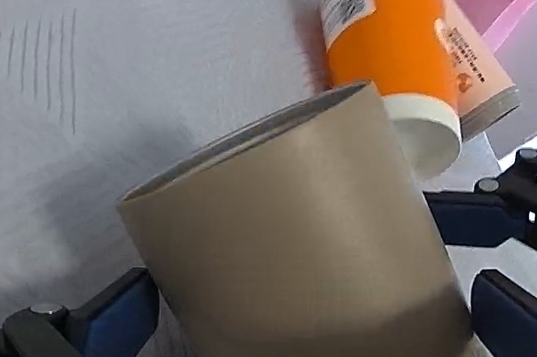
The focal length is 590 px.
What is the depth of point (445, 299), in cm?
13.0
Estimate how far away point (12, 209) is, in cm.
15.5
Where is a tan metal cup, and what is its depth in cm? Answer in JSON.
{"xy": [292, 245], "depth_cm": 11.8}
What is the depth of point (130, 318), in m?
0.123
